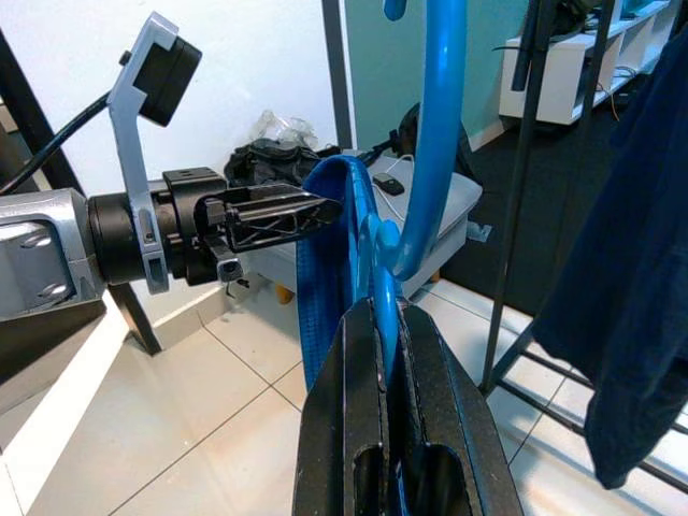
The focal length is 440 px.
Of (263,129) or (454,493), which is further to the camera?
(263,129)

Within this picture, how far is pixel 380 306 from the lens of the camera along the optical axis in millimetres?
85

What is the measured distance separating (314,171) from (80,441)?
1.068 metres

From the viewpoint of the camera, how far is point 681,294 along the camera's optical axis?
1.321ft

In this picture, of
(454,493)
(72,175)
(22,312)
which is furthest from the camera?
(72,175)

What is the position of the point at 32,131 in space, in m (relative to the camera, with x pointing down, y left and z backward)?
(-0.232, 0.604, -0.842)

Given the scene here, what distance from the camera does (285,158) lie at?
3.550 feet

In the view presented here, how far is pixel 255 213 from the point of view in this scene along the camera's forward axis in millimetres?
222

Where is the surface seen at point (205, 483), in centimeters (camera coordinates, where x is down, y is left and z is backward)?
(48.5, 28.8, -90.3)

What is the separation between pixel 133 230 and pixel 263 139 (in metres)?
0.907

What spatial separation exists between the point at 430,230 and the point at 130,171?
0.569 feet

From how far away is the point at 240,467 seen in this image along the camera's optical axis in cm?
91.7

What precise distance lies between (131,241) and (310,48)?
1068 millimetres

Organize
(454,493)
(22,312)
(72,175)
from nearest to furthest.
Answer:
(454,493) → (22,312) → (72,175)

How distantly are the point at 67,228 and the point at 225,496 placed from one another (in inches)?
33.98

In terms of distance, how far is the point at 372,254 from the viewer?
99 mm

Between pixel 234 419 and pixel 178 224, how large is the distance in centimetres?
88.6

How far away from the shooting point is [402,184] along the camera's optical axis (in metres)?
1.094

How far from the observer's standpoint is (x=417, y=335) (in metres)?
0.082

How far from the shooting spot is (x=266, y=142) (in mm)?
1072

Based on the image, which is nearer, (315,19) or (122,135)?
(122,135)

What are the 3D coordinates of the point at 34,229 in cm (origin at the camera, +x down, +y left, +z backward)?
(-0.9, 13.3, -18.7)

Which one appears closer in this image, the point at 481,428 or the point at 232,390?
the point at 481,428
